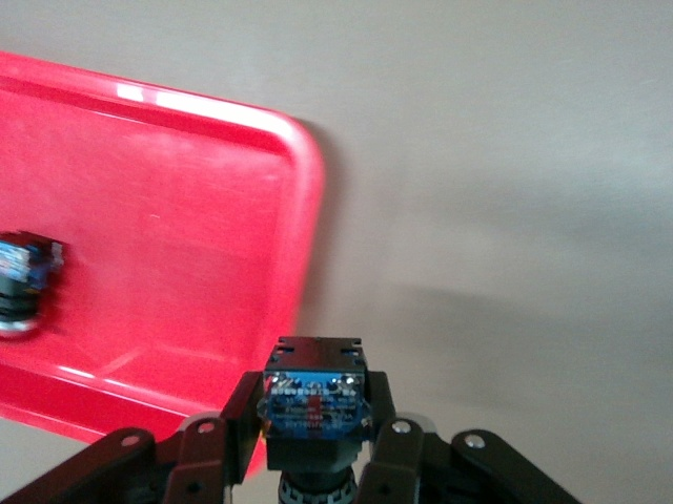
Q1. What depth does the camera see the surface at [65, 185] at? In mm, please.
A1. 289

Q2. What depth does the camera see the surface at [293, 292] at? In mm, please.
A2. 254

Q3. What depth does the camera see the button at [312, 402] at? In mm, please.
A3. 124

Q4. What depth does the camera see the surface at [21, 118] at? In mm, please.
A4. 281

